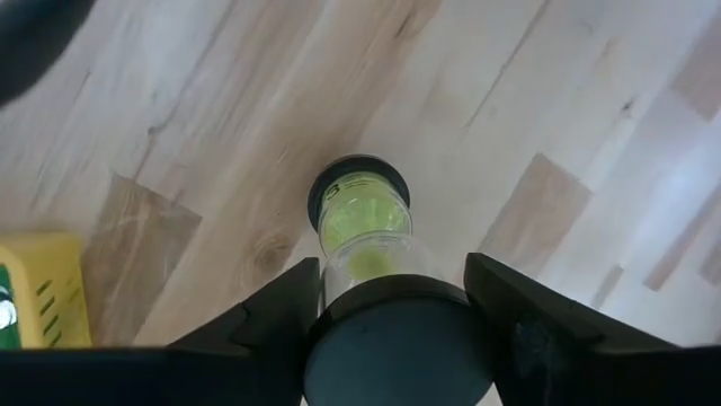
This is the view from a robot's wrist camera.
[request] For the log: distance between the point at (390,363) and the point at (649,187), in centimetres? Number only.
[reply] 22.5
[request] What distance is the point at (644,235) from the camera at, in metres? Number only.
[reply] 0.225
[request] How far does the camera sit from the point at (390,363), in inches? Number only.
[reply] 2.9
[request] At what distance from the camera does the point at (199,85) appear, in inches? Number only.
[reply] 6.1
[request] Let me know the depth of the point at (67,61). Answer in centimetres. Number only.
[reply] 14.2
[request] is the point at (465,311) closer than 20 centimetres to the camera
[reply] Yes
